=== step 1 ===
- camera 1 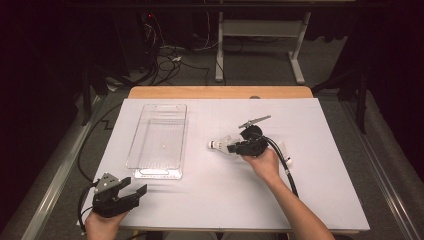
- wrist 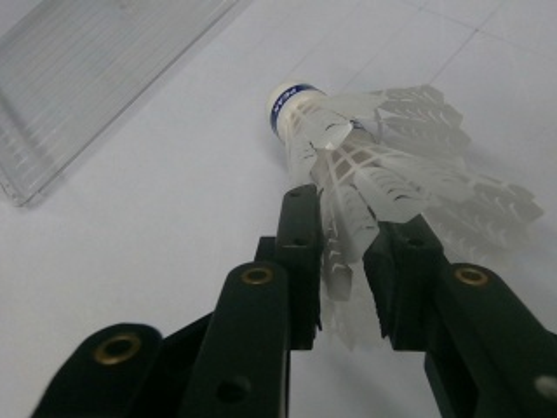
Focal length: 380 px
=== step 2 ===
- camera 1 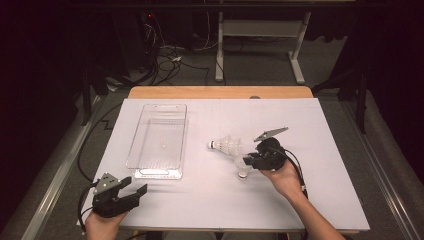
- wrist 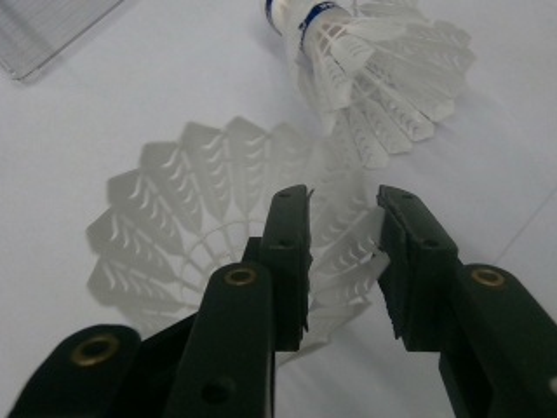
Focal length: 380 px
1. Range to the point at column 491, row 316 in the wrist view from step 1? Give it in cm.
6
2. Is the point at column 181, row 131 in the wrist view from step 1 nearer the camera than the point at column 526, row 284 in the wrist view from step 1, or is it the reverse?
point at column 526, row 284 in the wrist view from step 1
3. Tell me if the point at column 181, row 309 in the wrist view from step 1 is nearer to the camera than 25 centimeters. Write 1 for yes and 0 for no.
1
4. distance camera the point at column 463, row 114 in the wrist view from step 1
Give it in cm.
15
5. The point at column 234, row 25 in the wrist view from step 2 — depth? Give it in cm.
21
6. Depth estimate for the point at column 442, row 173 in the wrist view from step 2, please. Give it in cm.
15
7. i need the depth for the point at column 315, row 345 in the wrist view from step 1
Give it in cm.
13
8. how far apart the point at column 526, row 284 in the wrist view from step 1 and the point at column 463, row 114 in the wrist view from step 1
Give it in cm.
7
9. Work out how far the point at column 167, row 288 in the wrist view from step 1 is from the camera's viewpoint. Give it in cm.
16
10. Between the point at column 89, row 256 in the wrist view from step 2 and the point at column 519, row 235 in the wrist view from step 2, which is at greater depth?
point at column 89, row 256 in the wrist view from step 2
